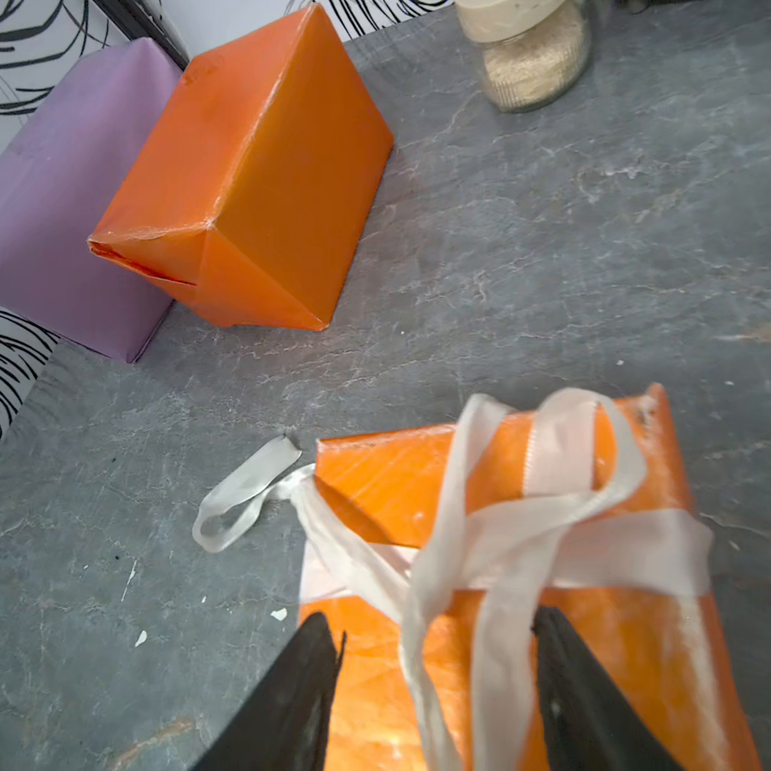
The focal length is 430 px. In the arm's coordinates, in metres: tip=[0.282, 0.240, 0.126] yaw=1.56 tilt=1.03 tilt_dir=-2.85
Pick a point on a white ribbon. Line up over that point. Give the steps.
White ribbon: at (524, 544)
Spot straight below the gripper: (471, 630)
Offset right in the picture ≈ 0.013 m
Offset up in the picture ≈ 0.021 m
Picture right, in the arm's axes = (cos(yaw), sin(yaw)) = (cos(1.56), sin(1.56)) = (0.011, 1.000)
Picture up, in the arm's axes = (-sin(yaw), cos(yaw)) = (-1.000, 0.011)
Move = offset right · picture right + offset up · picture up = 0.013 · (0.011, 1.000) + 0.021 · (-1.000, 0.011) = (-0.021, 0.013) m
Goal = tip + move = (0.282, 0.240) + (-0.021, 0.013) = (0.261, 0.253) m
Distance to move = √((-0.021)² + 0.013²) = 0.025 m
Lined up before moving (within 0.02 m)? 0.025 ≥ 0.02, so no
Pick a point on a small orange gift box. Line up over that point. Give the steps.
Small orange gift box: at (653, 635)
Spot straight below the gripper: (471, 630)
Offset right in the picture ≈ 0.042 m
Offset up in the picture ≈ -0.001 m
Picture right, in the arm's axes = (cos(yaw), sin(yaw)) = (cos(1.56), sin(1.56)) = (0.011, 1.000)
Picture up, in the arm's axes = (-sin(yaw), cos(yaw)) = (-1.000, 0.011)
Move = offset right · picture right + offset up · picture up = 0.042 · (0.011, 1.000) + (-0.001) · (-1.000, 0.011) = (0.001, 0.042) m
Goal = tip + move = (0.282, 0.240) + (0.001, 0.042) = (0.283, 0.282) m
Distance to move = √(0.001² + 0.042²) = 0.042 m
Lined up before moving (within 0.02 m)? 0.042 ≥ 0.02, so no
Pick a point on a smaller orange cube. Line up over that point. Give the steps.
Smaller orange cube: at (237, 212)
Spot straight below the gripper: (471, 630)
Offset right in the picture ≈ -0.133 m
Offset up in the picture ≈ 0.197 m
Picture right, in the arm's axes = (cos(yaw), sin(yaw)) = (cos(1.56), sin(1.56)) = (0.011, 1.000)
Picture up, in the arm's axes = (-sin(yaw), cos(yaw)) = (-1.000, 0.011)
Move = offset right · picture right + offset up · picture up = -0.133 · (0.011, 1.000) + 0.197 · (-1.000, 0.011) = (-0.198, -0.131) m
Goal = tip + move = (0.282, 0.240) + (-0.198, -0.131) = (0.084, 0.109) m
Distance to move = √((-0.198)² + (-0.131)²) = 0.237 m
Lined up before moving (within 0.02 m)? 0.237 ≥ 0.02, so no
